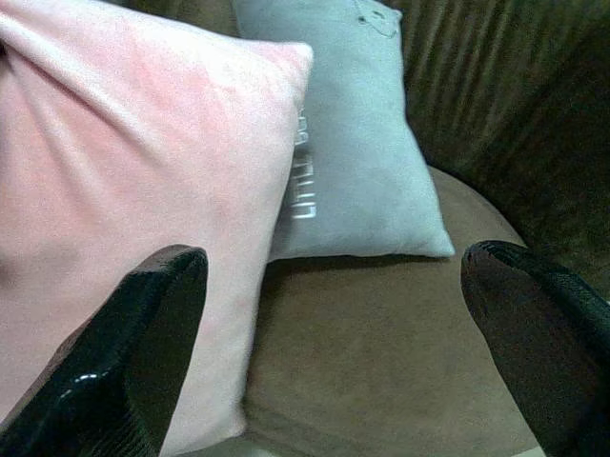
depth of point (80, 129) Approx. 19.3 cm.
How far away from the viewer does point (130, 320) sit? Approx. 6.5 cm.
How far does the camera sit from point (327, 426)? Approx. 42.0 cm.
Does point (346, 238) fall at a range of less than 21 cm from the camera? Nope.
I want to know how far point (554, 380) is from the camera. Approx. 7.0 cm.
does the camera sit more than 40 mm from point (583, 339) Yep.
